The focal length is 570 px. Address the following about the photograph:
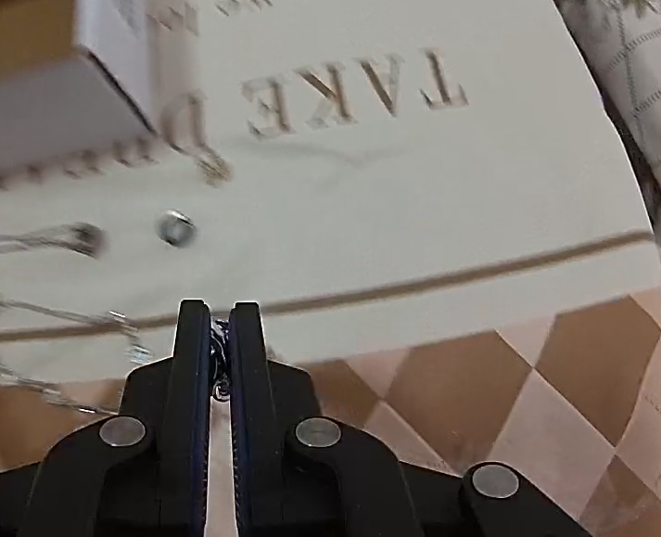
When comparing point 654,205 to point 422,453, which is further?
point 654,205

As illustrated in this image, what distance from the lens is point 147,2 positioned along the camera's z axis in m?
0.26

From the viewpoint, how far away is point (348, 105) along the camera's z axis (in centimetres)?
24.2

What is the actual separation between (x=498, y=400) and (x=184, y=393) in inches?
6.02

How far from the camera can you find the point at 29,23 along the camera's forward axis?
266mm

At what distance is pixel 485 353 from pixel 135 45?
0.643 feet

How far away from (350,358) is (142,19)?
7.23 inches

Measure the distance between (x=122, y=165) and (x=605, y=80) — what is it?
523 mm

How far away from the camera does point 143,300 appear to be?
9.07 inches

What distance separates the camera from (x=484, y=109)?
238 millimetres

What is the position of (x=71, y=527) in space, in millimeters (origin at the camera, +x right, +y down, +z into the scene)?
(-31, 35, 63)

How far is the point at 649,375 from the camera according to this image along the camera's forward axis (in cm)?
20.9

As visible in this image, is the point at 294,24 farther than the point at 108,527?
Yes

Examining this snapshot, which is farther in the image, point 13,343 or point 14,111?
point 13,343

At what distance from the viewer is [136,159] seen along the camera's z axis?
24.4 centimetres

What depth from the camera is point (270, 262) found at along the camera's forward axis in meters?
0.23

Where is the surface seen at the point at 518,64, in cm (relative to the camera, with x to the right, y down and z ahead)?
(9.0, -8.9, 24.1)
